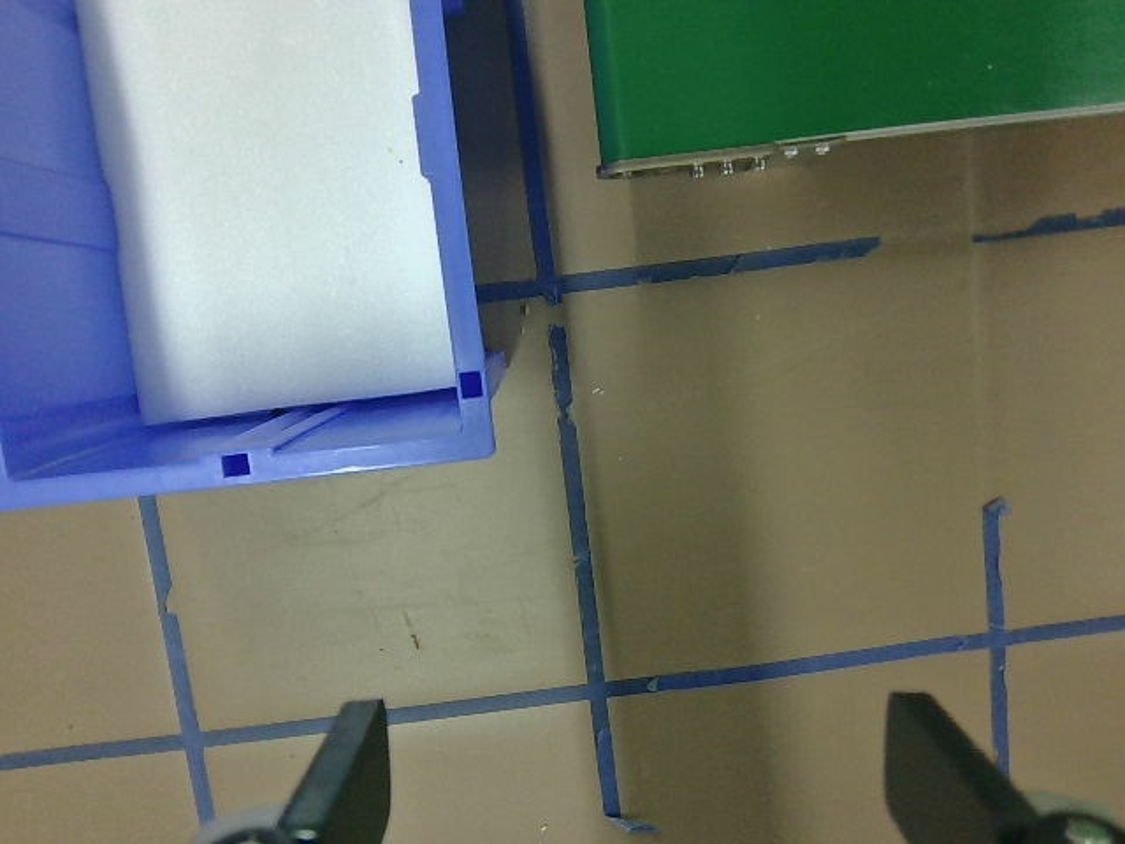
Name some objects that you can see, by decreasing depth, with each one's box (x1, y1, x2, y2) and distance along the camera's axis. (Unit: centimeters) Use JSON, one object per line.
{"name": "white board", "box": [77, 0, 455, 424], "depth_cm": 41.1}
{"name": "green box", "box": [585, 0, 1125, 176], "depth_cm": 36.5}
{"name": "blue plastic bin", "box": [0, 0, 499, 510], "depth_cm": 36.5}

